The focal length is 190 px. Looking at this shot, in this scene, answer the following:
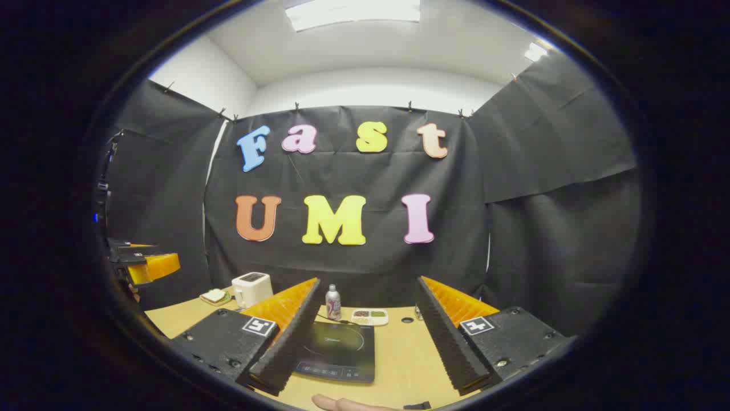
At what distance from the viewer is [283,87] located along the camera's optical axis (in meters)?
2.035

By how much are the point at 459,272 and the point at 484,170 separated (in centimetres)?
72.5

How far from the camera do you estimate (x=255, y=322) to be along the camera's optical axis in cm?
6.5

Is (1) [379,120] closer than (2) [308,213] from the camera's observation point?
No

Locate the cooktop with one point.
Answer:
(339, 348)

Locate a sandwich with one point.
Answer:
[215, 295]

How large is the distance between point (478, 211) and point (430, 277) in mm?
524

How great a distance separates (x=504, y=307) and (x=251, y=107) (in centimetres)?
379.0

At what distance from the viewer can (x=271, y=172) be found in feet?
3.505

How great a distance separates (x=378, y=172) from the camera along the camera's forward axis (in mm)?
1090

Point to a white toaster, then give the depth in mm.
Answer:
(251, 288), 619 mm

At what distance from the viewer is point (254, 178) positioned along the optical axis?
1053 millimetres

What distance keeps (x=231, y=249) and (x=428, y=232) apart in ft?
4.117

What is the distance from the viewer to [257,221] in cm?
99.1

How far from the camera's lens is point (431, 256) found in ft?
3.109

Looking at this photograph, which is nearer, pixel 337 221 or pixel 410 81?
pixel 337 221

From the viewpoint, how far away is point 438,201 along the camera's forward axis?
0.993 m

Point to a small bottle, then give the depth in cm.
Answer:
(333, 302), 66.8 cm

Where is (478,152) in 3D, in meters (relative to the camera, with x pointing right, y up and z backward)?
(0.760, 0.445, -1.019)

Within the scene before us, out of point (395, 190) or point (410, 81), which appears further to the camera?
point (410, 81)

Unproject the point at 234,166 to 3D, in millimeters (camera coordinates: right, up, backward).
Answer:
(-999, 364, -1069)
